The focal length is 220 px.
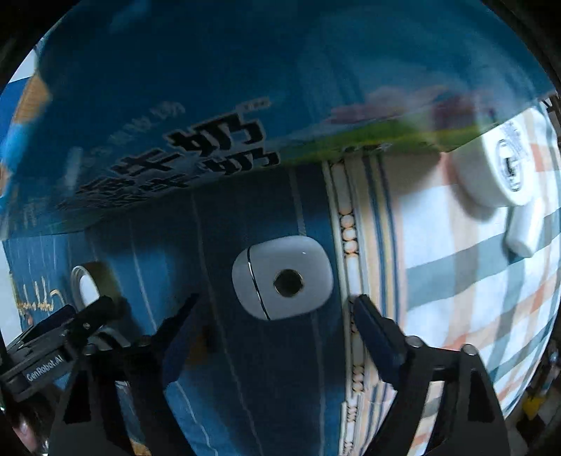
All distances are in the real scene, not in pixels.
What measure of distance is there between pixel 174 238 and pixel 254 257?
54 millimetres

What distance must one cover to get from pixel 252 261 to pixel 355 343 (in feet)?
0.268

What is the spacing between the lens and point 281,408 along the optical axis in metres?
0.132

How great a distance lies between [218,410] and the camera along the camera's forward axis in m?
0.140

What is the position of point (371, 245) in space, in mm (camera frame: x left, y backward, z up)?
(-48, -105, -5)

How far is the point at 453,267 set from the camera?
96 mm

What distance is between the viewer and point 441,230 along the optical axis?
0.097m

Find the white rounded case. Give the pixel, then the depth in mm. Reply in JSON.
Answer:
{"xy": [282, 277], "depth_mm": 117}

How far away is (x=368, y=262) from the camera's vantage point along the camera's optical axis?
0.351ft

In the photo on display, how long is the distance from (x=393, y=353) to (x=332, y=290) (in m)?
0.056

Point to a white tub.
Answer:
[498,165]

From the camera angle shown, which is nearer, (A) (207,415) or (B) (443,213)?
(B) (443,213)

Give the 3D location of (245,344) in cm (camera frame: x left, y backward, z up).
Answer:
(2.2, -12.9, -7.0)

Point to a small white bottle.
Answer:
(524, 230)

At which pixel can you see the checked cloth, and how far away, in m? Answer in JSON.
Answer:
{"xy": [456, 267], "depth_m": 0.096}

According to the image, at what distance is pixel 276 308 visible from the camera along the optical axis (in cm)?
11.8

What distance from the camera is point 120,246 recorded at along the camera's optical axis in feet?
0.451

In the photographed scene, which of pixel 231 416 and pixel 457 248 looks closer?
pixel 457 248

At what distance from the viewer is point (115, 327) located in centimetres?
14.9
